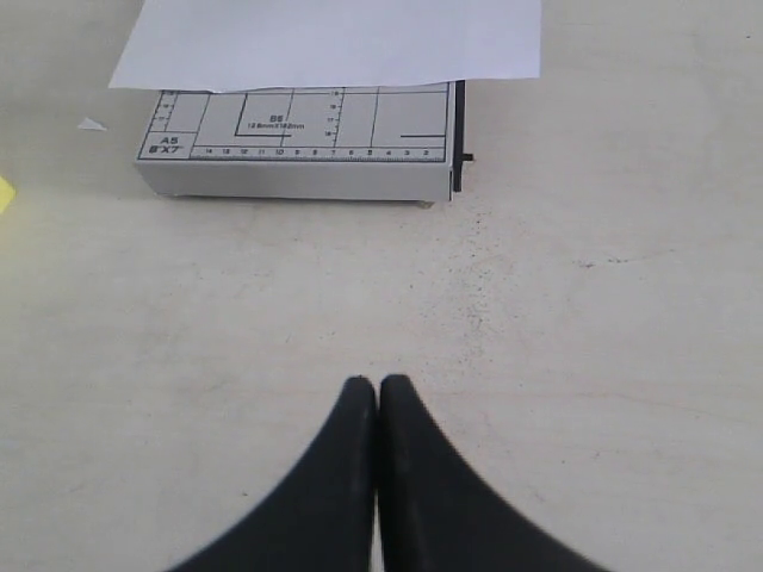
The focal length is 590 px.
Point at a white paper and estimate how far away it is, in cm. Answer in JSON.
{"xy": [188, 44], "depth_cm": 37.3}
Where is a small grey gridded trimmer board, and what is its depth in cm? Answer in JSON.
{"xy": [355, 143], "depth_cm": 31.8}
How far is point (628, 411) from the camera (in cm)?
27.0
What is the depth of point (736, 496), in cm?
24.8
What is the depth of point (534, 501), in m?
0.255
